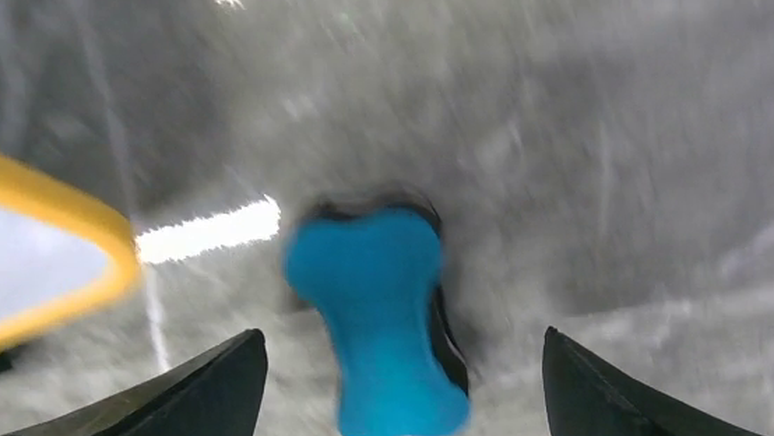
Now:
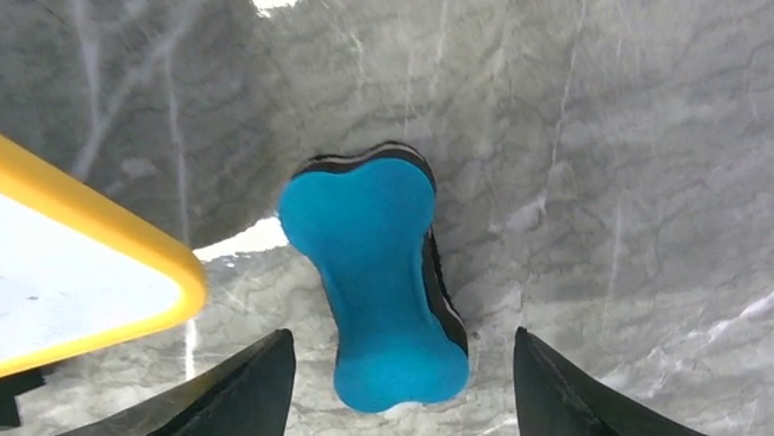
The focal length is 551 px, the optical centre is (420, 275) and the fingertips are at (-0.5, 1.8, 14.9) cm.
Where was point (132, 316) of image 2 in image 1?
[64, 289]
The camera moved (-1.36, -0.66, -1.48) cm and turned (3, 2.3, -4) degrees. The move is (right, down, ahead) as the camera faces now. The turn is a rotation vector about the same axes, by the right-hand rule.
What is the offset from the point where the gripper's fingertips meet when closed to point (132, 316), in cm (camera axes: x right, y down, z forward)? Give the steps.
Same point in image 1: (64, 289)
Lens distortion: small
Corrected for the turn = (64, 289) rotated by (-3, -2.3, 4) degrees = (30, 292)
Shift in x = 30 - 132 = -102 px
Pixels from centre = 30 - 420 = -390 px
Depth = (focal length * move right - pixels from centre * move ahead) / shift = (551 * (-1.36) - (-390) * (-1.48)) / (-102) = (-749.36 - 577.2) / (-102) = -1326.56 / (-102) = 13.0 cm
Right of the camera = (x - centre x) * depth / focal length = (132 - 420) * 13.0 / 551 = -6.8 cm
Down from the camera = (y - centre y) * depth / focal length = (316 - 275) * 13.0 / 551 = 1.0 cm
Offset = (right, down, depth) - fingertips = (-6.8, 1.0, 13.0) - (-0.5, 1.8, 14.9) = (-6.3, -0.8, -1.9) cm
Is that point where the fingertips would close? no
